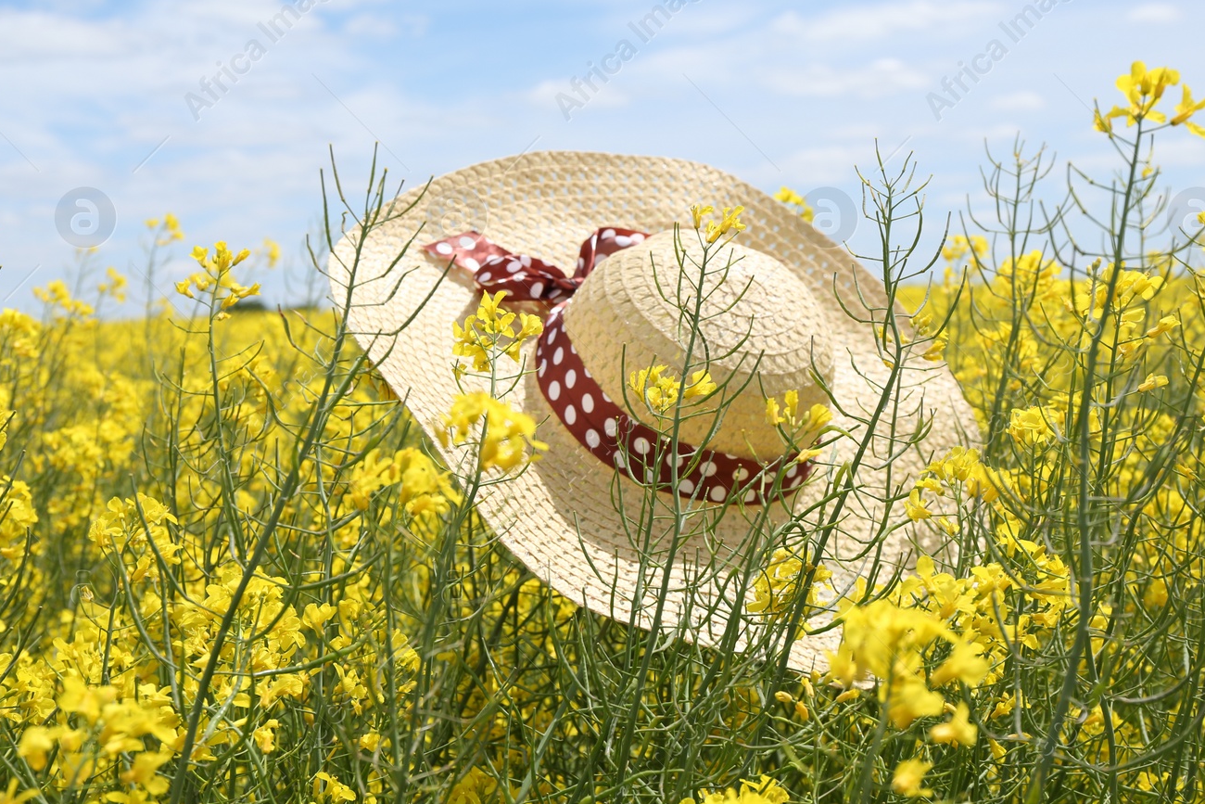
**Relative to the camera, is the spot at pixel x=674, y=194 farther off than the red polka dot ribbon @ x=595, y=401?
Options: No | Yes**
Yes

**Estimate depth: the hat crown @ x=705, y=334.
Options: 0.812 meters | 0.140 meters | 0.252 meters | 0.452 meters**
0.812 meters

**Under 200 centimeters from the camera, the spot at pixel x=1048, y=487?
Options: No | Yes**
Yes

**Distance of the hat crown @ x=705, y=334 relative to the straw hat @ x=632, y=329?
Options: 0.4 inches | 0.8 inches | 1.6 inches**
1.6 inches

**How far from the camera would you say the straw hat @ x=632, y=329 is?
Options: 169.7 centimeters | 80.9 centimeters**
80.9 centimeters

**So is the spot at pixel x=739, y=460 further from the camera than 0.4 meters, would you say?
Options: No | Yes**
Yes

